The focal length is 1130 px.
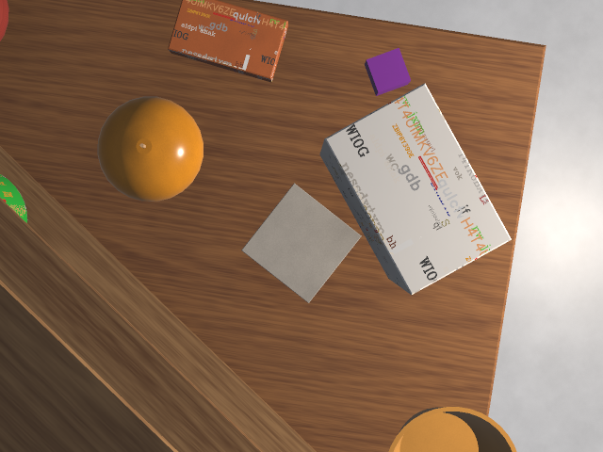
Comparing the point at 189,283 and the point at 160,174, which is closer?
the point at 160,174

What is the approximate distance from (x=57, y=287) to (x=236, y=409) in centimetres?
20.5

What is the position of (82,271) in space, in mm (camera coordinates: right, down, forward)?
(-157, 33, 809)

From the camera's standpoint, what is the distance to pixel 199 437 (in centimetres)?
65.6

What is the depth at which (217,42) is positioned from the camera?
79.0cm

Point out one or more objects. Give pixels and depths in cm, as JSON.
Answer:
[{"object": "cube", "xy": [301, 243], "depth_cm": 75.7}]

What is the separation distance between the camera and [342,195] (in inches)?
31.89

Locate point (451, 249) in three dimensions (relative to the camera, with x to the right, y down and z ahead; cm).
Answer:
(8.6, 1.3, 64.4)

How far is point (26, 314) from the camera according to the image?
50.2cm

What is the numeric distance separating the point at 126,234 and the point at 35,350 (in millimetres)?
317

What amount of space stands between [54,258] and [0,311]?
15.5 centimetres

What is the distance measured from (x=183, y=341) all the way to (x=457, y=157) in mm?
270

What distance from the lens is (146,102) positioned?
2.499 feet

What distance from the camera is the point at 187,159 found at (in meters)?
0.759

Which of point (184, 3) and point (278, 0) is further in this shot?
point (278, 0)

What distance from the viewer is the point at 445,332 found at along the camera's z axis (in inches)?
32.11

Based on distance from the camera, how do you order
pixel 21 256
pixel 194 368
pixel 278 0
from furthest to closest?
pixel 278 0
pixel 194 368
pixel 21 256

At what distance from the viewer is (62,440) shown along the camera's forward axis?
502 millimetres
